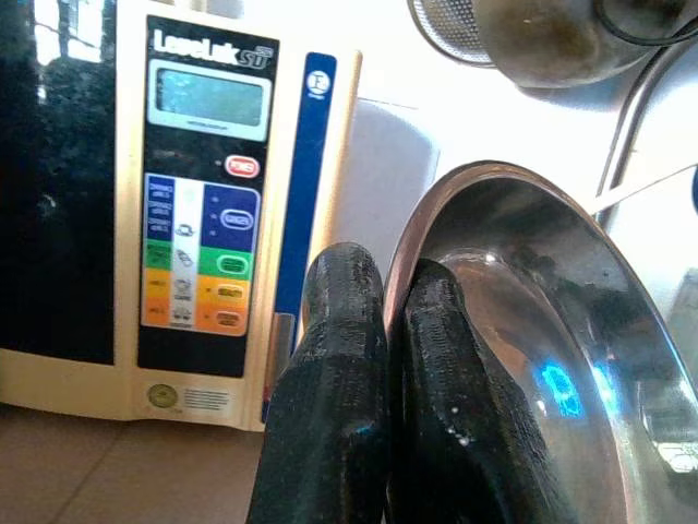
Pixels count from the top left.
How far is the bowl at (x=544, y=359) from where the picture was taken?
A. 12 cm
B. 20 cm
B
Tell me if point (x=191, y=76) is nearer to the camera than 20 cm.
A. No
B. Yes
A
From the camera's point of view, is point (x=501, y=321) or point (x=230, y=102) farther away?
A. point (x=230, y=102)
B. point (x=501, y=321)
A
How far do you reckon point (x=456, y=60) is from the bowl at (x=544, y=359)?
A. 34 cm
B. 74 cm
A
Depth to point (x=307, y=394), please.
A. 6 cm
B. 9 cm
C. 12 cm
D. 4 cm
A
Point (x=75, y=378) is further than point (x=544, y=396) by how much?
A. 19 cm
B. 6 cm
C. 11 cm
C
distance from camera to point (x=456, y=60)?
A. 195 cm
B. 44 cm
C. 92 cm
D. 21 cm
B
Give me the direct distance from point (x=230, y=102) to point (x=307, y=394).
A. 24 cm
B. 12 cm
A
